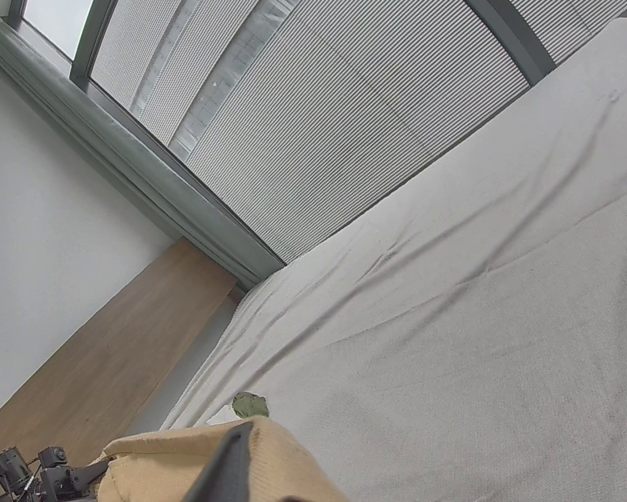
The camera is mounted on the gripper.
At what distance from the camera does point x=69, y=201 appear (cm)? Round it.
115 centimetres

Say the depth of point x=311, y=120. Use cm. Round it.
117 centimetres

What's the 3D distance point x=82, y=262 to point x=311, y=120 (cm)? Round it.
118 centimetres

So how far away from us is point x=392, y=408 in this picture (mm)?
362 millimetres

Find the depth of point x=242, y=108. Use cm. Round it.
121 centimetres

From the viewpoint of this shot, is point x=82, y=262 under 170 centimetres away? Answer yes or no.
yes

